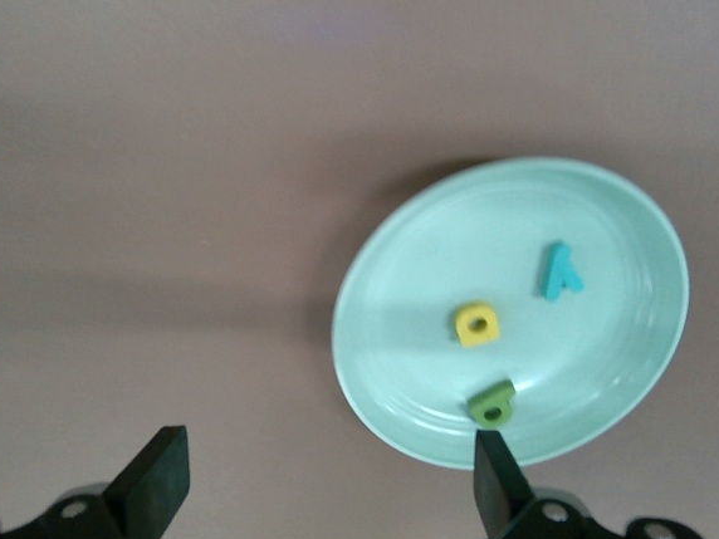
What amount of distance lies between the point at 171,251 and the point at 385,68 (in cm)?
14.8

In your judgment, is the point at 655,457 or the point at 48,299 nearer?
the point at 48,299

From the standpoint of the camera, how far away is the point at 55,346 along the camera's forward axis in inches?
11.33

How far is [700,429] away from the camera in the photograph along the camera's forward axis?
33.8 cm

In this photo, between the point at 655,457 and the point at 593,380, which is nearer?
the point at 593,380

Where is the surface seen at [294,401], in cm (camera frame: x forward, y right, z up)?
(31.2, -4.1, -8.4)

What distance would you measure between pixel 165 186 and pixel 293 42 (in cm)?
9.8

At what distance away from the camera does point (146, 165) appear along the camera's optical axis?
246 millimetres

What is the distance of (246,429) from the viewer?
1.049 ft

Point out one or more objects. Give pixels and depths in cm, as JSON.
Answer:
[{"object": "green plate", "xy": [615, 387], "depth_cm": 29.9}]

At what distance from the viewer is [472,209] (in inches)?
10.00

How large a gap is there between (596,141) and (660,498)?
287mm

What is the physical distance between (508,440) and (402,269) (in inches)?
5.58

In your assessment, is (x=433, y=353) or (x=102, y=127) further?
(x=433, y=353)

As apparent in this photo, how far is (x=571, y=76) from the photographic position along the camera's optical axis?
237 mm

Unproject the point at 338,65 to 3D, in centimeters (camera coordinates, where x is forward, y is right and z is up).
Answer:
(23.1, -1.0, 9.7)

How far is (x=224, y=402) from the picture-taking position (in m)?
0.310

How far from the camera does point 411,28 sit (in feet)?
0.740
